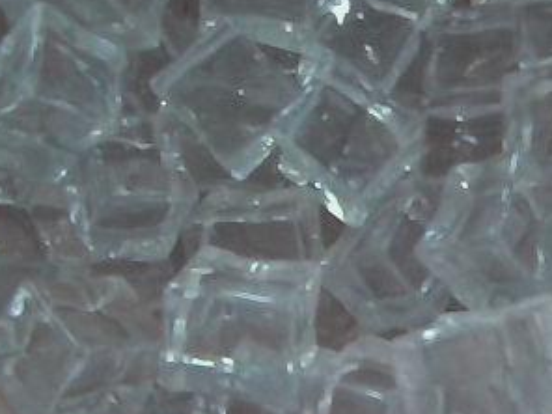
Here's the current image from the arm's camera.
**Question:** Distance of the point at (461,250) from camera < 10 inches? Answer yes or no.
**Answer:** Yes

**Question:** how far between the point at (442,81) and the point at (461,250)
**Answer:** 1.5 inches

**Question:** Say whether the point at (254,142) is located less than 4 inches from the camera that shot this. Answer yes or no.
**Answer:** No

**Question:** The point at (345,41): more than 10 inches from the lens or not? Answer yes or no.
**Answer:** No

